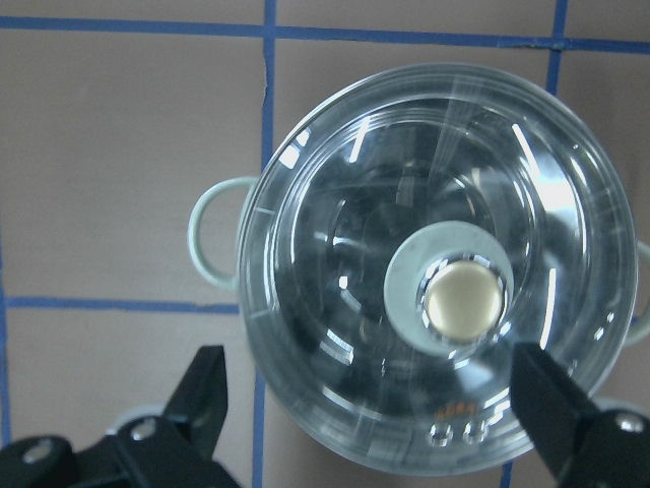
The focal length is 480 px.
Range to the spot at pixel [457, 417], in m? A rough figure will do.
Somewhere near 0.30 meters.
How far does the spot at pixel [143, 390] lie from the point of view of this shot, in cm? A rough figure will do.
Approximately 46 centimeters.
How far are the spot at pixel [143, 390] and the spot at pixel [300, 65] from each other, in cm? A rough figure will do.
Roughly 34 centimeters.
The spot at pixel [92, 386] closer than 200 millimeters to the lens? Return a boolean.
False
